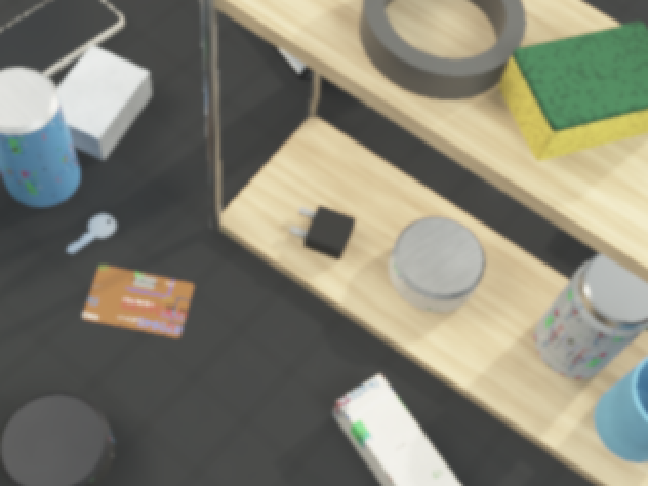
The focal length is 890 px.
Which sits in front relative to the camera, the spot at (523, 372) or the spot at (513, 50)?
The spot at (513, 50)
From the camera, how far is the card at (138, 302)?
79.7 centimetres
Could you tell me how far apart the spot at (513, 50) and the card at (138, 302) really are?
41.5 centimetres
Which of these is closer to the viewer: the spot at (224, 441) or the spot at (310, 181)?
The spot at (224, 441)
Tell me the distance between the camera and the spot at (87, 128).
83.5 centimetres
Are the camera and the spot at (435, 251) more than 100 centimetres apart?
No
